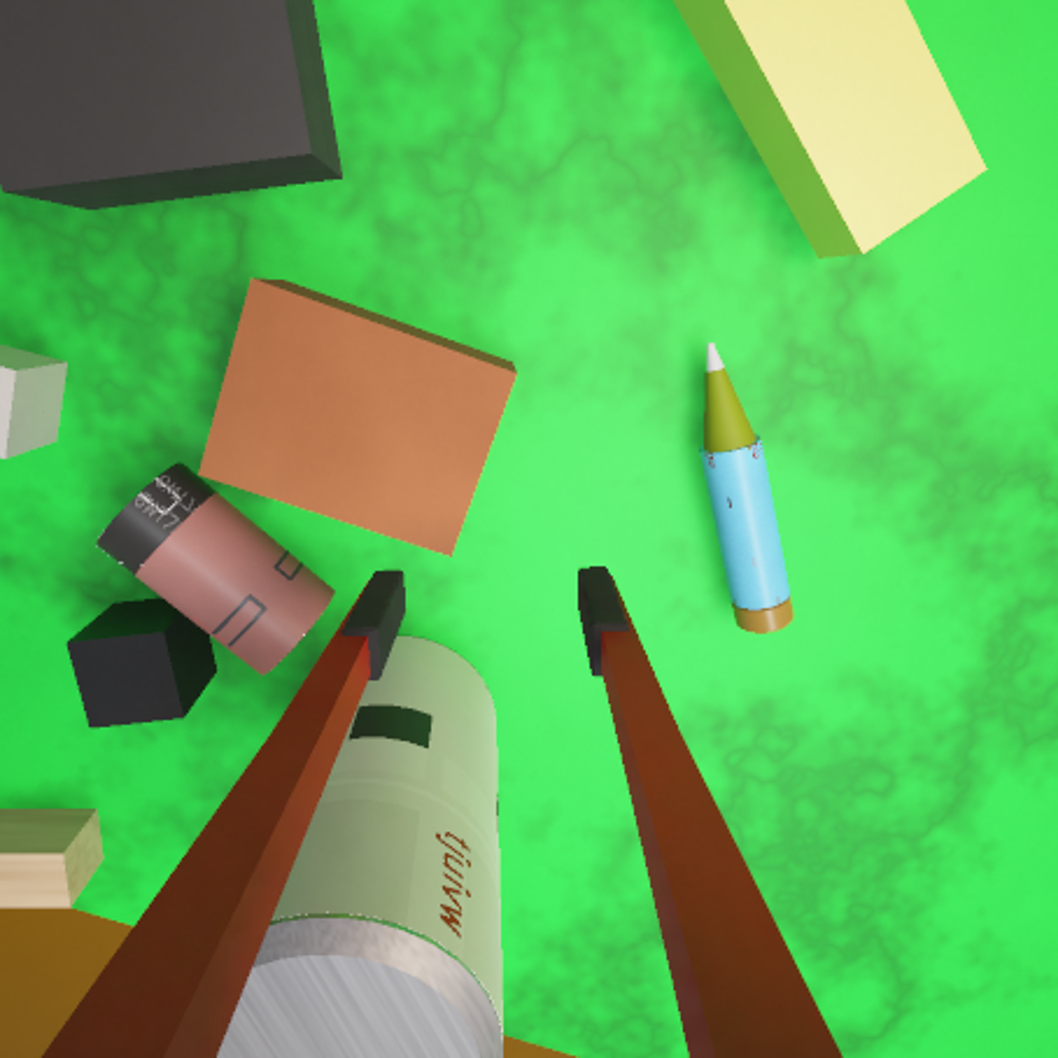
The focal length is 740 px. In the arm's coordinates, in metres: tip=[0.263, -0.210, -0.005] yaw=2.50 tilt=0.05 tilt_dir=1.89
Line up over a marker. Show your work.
Marker: pixel (742, 506)
Where the gripper would land: (489, 494)
Offset right in the image: about 0.077 m
Offset up in the image: about -0.001 m
Image right, in the arm's axes = (cos(yaw), sin(yaw)) = (cos(2.50), sin(2.50)) = (-0.801, 0.598)
Image up, in the arm's axes = (-sin(yaw), cos(yaw)) = (-0.598, -0.801)
Move = offset right * image right + offset up * image up = 0.077 * (-0.801, 0.598) + (-0.001) * (-0.598, -0.801) = (-0.061, 0.047) m
Goal = tip + move = (0.263, -0.210) + (-0.061, 0.047) = (0.202, -0.163) m
Length of the move = sqrt((-0.061)^2 + 0.047^2) = 0.077 m
Lined up to begin with (within 0.02 m)? 0.077 >= 0.02, so no
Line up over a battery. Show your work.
Battery: pixel (217, 567)
Where the gripper would land: (489, 494)
Offset right in the image: about -0.077 m
Offset up in the image: about -0.010 m
Image right, in the arm's axes = (cos(yaw), sin(yaw)) = (cos(2.50), sin(2.50)) = (-0.801, 0.598)
Image up, in the arm's axes = (-sin(yaw), cos(yaw)) = (-0.598, -0.801)
Move = offset right * image right + offset up * image up = -0.077 * (-0.801, 0.598) + (-0.010) * (-0.598, -0.801) = (0.068, -0.038) m
Goal = tip + move = (0.263, -0.210) + (0.068, -0.038) = (0.331, -0.248) m
Length of the move = sqrt(0.068^2 + (-0.038)^2) = 0.078 m
Lined up to begin with (within 0.02 m)? 0.078 >= 0.02, so no
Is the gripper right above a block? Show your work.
Block: pixel (355, 415)
Where the gripper would land: (489, 494)
Offset right in the image: about -0.035 m
Offset up in the image: about 0.032 m
Image right, in the arm's axes = (cos(yaw), sin(yaw)) = (cos(2.50), sin(2.50)) = (-0.801, 0.598)
Image up, in the arm's axes = (-sin(yaw), cos(yaw)) = (-0.598, -0.801)
Move = offset right * image right + offset up * image up = -0.035 * (-0.801, 0.598) + 0.032 * (-0.598, -0.801) = (0.009, -0.047) m
Goal = tip + move = (0.263, -0.210) + (0.009, -0.047) = (0.272, -0.257) m
Length of the move = sqrt(0.009^2 + (-0.047)^2) = 0.048 m
Lined up (within 0.02 m)? 0.048 >= 0.02, so no
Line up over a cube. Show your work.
Cube: pixel (140, 662)
Where the gripper would land: (489, 494)
Offset right in the image: about -0.104 m
Offset up in the image: about -0.040 m
Image right, in the arm's axes = (cos(yaw), sin(yaw)) = (cos(2.50), sin(2.50)) = (-0.801, 0.598)
Image up, in the arm's axes = (-sin(yaw), cos(yaw)) = (-0.598, -0.801)
Move = offset right * image right + offset up * image up = -0.104 * (-0.801, 0.598) + (-0.040) * (-0.598, -0.801) = (0.107, -0.030) m
Goal = tip + move = (0.263, -0.210) + (0.107, -0.030) = (0.370, -0.240) m
Length of the move = sqrt(0.107^2 + (-0.030)^2) = 0.111 m
Lined up to begin with (within 0.02 m)? 0.111 >= 0.02, so no
